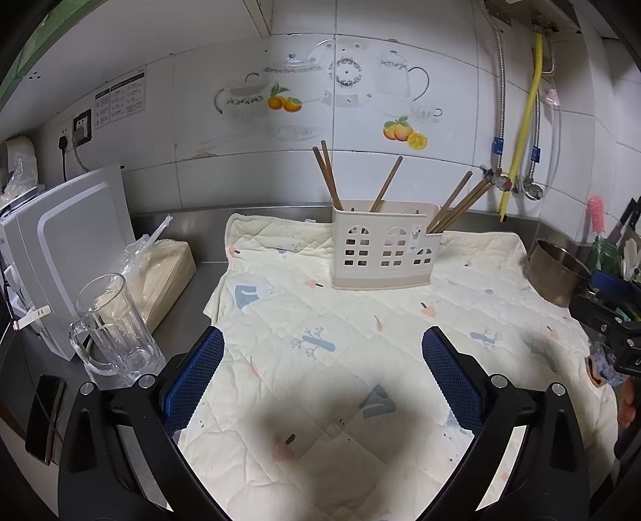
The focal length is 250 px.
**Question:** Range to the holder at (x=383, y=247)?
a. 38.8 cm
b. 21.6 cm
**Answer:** a

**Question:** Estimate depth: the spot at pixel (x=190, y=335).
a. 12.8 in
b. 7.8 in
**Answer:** a

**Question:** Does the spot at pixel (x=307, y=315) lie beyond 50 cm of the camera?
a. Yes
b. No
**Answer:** b

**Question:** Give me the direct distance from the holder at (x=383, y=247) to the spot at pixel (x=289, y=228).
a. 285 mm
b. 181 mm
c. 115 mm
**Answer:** b

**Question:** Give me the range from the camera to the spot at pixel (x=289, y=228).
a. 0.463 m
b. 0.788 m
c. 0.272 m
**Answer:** a

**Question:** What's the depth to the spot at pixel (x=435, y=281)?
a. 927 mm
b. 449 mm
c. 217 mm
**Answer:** b

